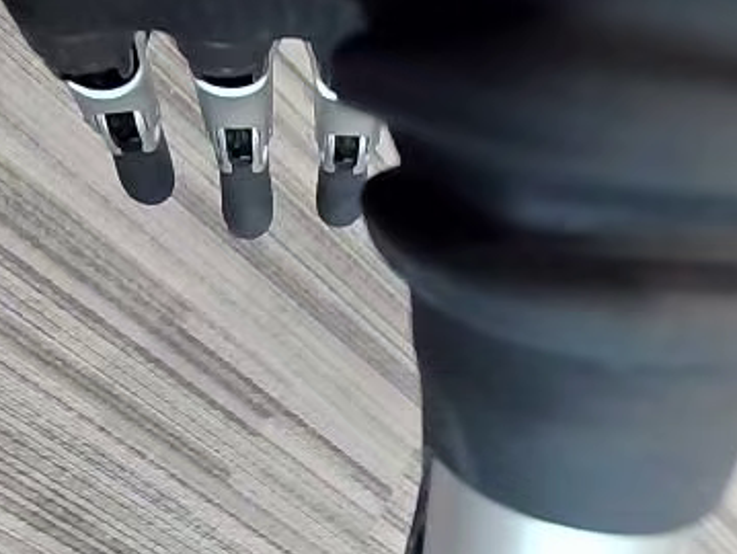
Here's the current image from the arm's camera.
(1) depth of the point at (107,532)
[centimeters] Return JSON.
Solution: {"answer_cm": 49.7}
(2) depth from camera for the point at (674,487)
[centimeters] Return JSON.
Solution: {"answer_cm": 7.8}
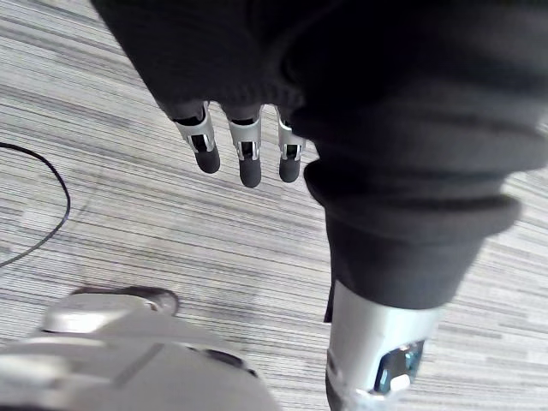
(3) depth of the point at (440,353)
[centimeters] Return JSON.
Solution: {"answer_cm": 62.2}
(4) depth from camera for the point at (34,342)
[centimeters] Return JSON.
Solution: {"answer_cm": 18.9}
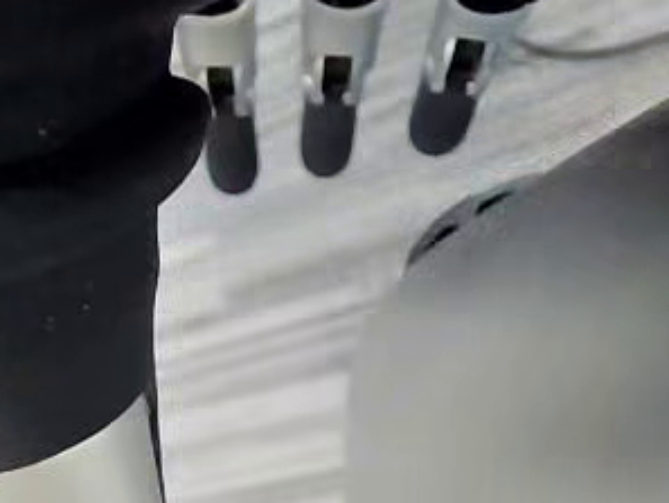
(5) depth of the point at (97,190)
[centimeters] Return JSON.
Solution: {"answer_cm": 6.3}
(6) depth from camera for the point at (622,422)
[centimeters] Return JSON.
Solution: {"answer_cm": 12.4}
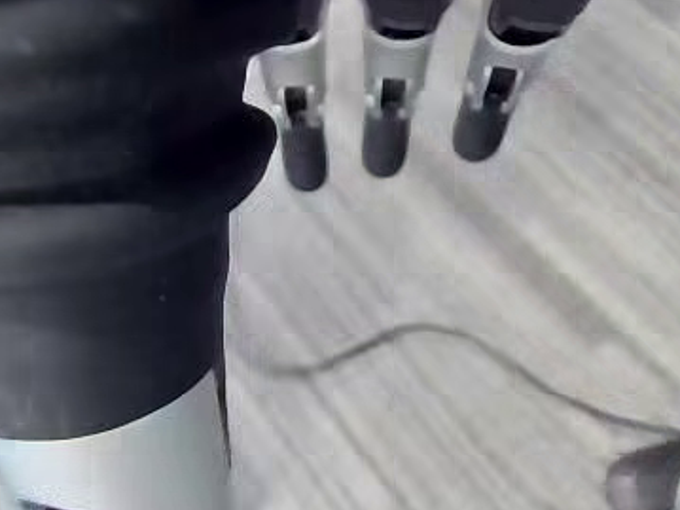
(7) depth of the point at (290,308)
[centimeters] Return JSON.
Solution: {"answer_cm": 66.2}
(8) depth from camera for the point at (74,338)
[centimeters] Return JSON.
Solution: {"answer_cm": 6.9}
